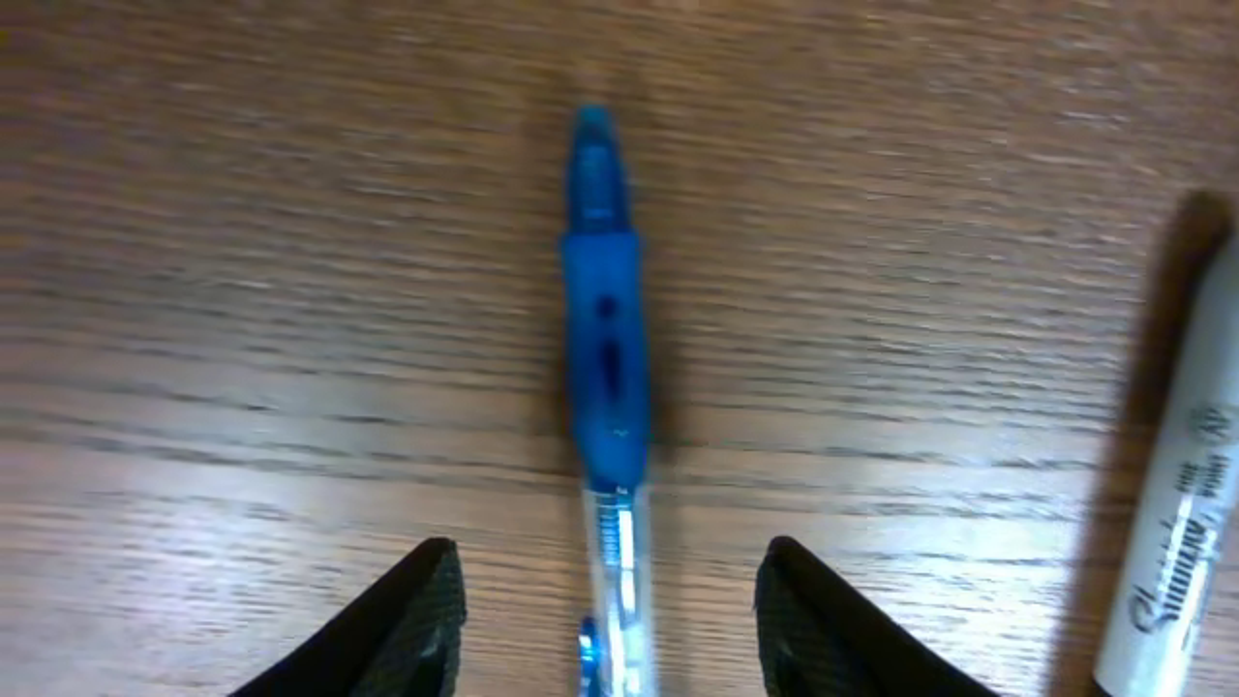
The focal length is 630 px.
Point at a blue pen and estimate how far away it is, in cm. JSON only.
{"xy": [608, 361], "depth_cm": 9.3}
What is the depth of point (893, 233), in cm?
9.7
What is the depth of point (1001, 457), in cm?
10.9
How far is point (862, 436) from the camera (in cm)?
10.8
